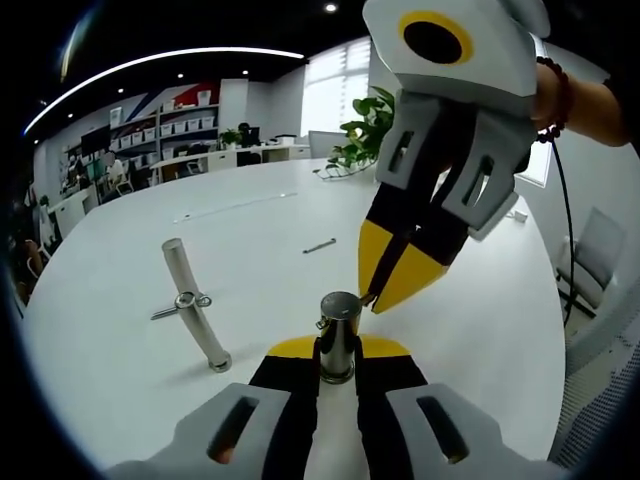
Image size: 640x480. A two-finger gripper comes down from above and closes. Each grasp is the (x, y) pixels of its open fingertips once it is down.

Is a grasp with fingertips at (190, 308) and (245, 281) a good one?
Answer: No

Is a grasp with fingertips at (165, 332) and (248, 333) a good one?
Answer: Yes

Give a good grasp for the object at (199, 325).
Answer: [[202, 357], [206, 315]]

